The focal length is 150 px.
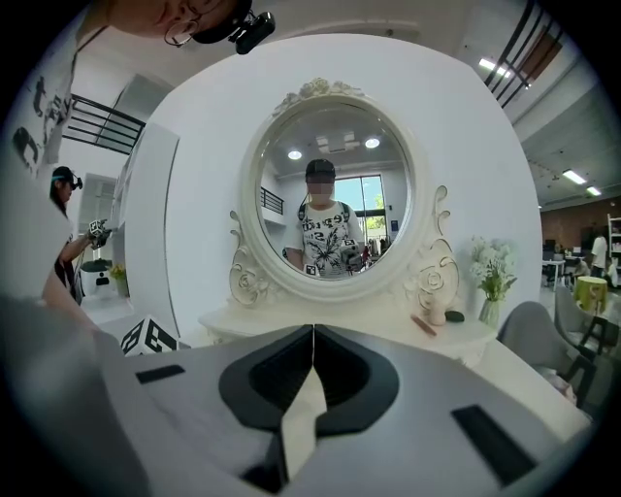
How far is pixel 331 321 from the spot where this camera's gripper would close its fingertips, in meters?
0.292

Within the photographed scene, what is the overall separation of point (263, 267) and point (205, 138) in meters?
0.762

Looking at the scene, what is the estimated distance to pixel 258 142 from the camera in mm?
396

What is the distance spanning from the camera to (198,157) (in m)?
0.553

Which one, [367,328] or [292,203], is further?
[292,203]

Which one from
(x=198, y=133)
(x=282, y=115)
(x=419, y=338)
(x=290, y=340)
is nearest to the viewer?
(x=290, y=340)

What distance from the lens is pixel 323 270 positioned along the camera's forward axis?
1.296ft

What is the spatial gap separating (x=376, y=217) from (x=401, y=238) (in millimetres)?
83

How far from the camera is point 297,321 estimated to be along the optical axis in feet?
1.232

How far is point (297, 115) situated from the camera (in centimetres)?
39.0

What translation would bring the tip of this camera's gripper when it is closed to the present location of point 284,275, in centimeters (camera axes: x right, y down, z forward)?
(-6.8, 1.6, 28.1)

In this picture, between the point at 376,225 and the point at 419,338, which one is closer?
the point at 419,338

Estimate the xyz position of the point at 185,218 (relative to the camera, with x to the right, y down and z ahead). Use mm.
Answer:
(-611, -148, 571)

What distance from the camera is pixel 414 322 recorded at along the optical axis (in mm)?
286

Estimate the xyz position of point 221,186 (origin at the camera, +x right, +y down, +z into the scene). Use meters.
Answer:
(-0.344, -0.238, 0.480)

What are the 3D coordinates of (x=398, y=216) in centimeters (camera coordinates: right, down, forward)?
(21.6, -8.2, 33.4)

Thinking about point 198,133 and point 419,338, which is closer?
point 419,338

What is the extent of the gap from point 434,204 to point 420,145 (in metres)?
0.166

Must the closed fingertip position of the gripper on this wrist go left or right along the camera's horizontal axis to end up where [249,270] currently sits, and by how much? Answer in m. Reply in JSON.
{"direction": "left", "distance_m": 0.181}

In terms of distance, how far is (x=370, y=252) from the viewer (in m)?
0.363

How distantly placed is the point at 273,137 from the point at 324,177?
0.233 meters

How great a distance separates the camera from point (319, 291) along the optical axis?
14.09 inches

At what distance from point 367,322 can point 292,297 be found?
8.13 inches

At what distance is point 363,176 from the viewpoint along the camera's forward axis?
0.375m

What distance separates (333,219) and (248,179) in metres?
0.289

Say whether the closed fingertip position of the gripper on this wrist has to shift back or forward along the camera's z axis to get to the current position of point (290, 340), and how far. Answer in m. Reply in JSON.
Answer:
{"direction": "back", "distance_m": 0.026}

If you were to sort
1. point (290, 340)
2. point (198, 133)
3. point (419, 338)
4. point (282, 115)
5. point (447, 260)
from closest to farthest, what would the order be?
point (290, 340) → point (419, 338) → point (447, 260) → point (282, 115) → point (198, 133)
